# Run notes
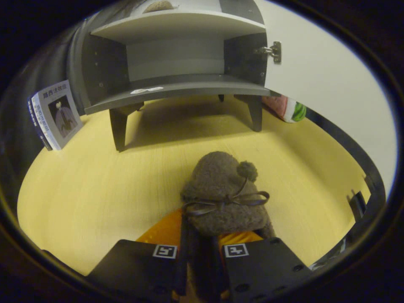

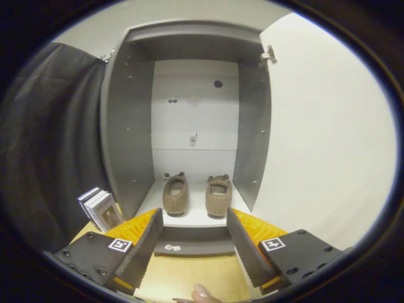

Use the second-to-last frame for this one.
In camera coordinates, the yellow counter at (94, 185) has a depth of 19.8 cm.
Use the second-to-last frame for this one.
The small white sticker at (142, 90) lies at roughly 20.5 cm from the camera.
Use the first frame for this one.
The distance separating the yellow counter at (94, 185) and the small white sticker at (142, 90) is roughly 22.2 cm.
